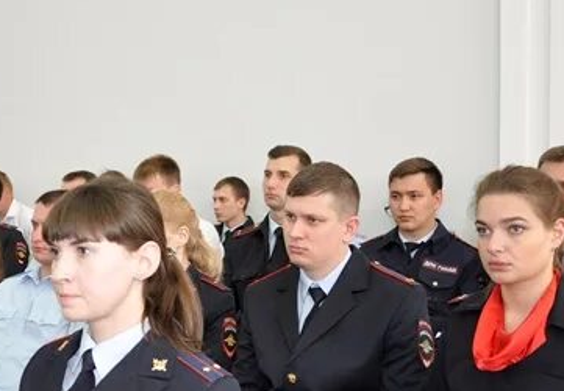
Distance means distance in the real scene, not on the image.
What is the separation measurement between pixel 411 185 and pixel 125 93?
7.84 ft

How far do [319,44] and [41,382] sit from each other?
3705 millimetres

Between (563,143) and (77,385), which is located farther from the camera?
(563,143)

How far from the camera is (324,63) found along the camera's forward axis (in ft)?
16.9

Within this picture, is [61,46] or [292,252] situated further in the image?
[61,46]

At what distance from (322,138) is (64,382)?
3.55m

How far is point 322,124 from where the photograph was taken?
516 centimetres

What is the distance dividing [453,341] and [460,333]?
2 centimetres

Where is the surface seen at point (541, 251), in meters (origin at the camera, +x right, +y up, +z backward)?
(0.57, -0.12, -2.07)

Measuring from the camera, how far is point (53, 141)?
6114 millimetres

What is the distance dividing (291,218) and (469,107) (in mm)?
2325

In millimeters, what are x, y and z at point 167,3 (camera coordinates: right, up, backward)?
(-713, 1193, -5691)

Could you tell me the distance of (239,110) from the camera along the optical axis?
5.45 meters

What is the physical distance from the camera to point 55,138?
6.11 metres

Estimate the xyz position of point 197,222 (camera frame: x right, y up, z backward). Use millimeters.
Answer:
(-318, -103, -3406)

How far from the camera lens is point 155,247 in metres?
1.77

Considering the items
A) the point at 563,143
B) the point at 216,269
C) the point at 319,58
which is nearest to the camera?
the point at 216,269

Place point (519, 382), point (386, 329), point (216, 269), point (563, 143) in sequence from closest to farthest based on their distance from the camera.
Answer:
1. point (519, 382)
2. point (386, 329)
3. point (216, 269)
4. point (563, 143)

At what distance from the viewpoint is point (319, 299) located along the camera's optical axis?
258cm

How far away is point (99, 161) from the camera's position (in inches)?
234

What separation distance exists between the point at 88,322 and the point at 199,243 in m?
1.69

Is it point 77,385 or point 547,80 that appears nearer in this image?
point 77,385

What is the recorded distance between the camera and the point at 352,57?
16.6ft
